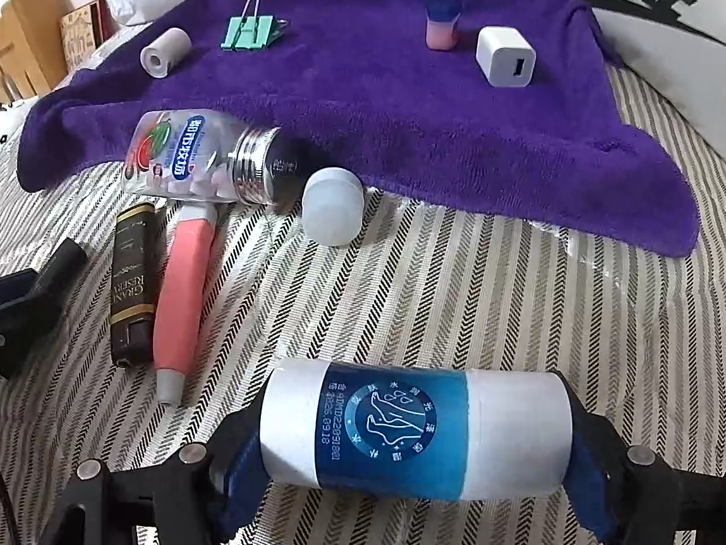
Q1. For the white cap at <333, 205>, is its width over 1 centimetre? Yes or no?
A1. yes

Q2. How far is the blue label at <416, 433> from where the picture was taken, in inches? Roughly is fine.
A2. 3 inches

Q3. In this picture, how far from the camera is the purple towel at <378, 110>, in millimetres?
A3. 132 millimetres

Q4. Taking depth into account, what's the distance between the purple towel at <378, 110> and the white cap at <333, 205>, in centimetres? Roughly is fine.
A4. 4 centimetres

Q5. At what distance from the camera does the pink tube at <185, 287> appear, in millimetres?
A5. 123 millimetres

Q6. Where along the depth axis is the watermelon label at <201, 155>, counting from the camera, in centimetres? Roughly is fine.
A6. 13 centimetres

